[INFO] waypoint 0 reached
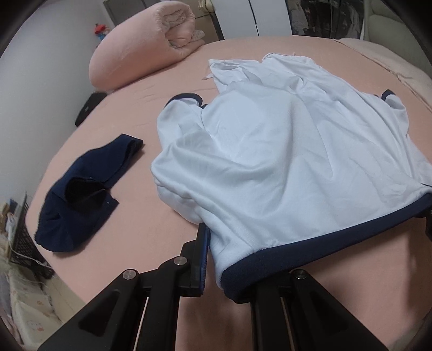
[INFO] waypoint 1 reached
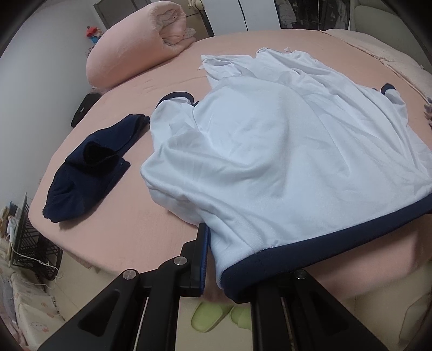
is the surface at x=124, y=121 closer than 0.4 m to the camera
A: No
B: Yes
B

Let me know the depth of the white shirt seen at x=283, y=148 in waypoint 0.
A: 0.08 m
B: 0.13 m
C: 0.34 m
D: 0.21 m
B

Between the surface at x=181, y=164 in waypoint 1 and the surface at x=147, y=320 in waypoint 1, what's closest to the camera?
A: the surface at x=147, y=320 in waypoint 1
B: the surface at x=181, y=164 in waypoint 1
A

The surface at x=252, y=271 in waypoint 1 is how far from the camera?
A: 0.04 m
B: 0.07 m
B

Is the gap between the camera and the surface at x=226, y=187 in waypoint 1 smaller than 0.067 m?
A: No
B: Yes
A

